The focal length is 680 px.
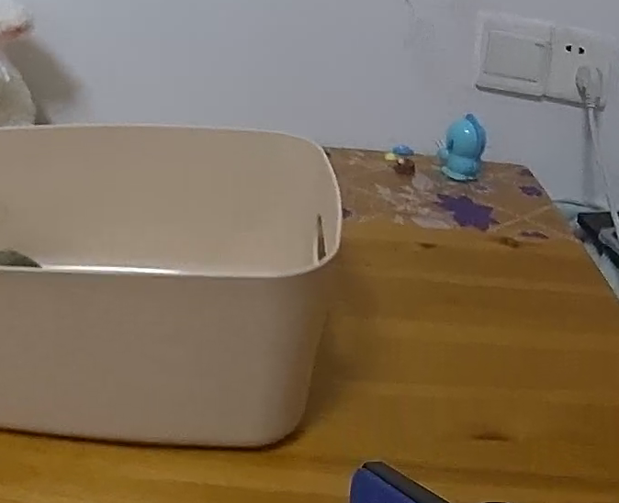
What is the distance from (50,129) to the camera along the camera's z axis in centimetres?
46.0

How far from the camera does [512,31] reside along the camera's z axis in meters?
0.737

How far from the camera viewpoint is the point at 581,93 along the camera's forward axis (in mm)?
763

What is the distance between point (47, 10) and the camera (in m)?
0.711

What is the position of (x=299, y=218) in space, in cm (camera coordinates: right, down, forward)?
(-0.6, -2.2, 47.2)

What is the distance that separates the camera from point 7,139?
18.03 inches

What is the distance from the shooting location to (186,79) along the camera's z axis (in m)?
0.758

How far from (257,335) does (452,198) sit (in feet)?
1.421

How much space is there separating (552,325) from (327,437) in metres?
0.222

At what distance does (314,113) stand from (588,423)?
488 mm

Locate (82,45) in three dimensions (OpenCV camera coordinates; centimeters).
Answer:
(-24.9, -24.0, 73.2)

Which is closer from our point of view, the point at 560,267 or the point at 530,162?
the point at 560,267

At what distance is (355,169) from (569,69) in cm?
29.1

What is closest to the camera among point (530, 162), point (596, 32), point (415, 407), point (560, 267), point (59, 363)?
point (59, 363)

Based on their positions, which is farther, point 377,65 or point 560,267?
point 377,65

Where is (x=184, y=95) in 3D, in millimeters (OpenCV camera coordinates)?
(-138, -180, 768)

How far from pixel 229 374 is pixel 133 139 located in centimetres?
21.6

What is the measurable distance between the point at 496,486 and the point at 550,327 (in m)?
0.182

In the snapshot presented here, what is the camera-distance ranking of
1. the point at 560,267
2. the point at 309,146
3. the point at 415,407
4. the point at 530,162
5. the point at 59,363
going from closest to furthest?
1. the point at 59,363
2. the point at 415,407
3. the point at 309,146
4. the point at 560,267
5. the point at 530,162

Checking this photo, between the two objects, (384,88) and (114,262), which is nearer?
(114,262)

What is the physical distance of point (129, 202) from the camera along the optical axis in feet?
1.594

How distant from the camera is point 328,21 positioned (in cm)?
73.4

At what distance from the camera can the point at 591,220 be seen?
0.775 metres
